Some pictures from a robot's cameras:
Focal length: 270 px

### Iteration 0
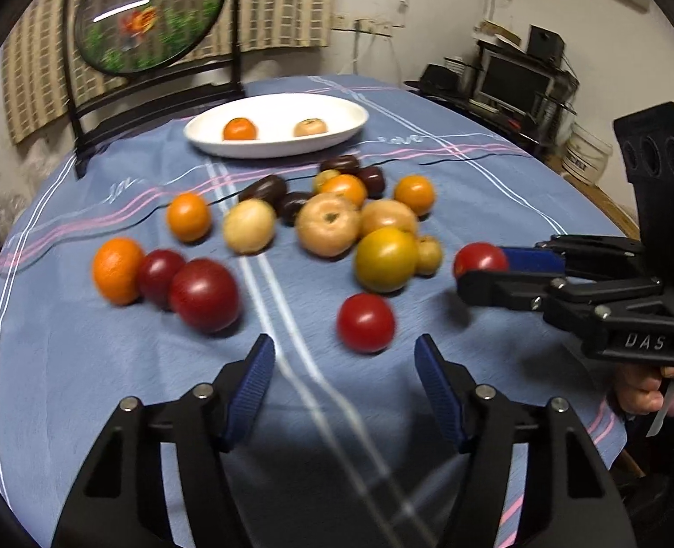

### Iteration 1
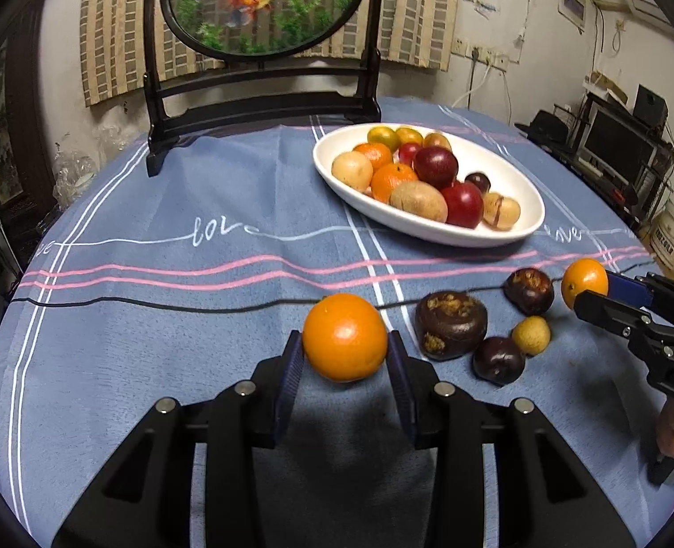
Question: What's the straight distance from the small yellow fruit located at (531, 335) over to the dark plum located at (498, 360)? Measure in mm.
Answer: 38

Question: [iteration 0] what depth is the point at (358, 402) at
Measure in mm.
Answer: 119

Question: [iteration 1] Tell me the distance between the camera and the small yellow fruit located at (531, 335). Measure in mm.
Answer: 139

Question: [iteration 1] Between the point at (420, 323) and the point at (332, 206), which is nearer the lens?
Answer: point at (420, 323)

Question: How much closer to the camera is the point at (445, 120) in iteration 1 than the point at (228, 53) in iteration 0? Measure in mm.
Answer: 274

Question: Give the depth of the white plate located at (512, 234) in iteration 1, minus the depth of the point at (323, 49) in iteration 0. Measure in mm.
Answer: -746

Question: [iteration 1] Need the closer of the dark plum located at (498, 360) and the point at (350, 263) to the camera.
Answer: dark plum located at (498, 360)

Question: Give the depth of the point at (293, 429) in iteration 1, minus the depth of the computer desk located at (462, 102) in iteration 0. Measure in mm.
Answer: -845

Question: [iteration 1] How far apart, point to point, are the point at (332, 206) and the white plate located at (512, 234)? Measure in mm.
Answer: 152

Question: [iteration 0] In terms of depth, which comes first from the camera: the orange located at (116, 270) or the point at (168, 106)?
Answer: orange located at (116, 270)

